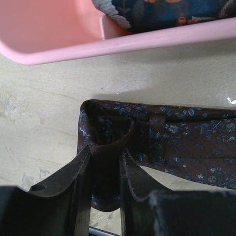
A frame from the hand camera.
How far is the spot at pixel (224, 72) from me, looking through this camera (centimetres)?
approx. 13.5 cm
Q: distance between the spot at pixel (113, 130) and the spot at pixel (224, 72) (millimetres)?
approx. 98 mm
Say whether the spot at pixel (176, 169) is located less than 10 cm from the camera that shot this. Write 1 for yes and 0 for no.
0
